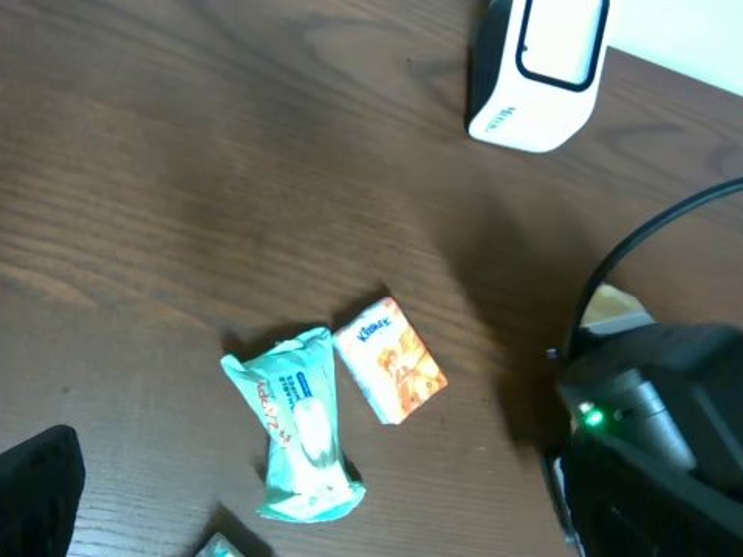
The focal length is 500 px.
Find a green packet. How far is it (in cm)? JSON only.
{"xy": [285, 381], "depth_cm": 31.5}
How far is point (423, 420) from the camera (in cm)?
37.3
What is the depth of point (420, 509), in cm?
35.9
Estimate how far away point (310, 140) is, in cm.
39.1
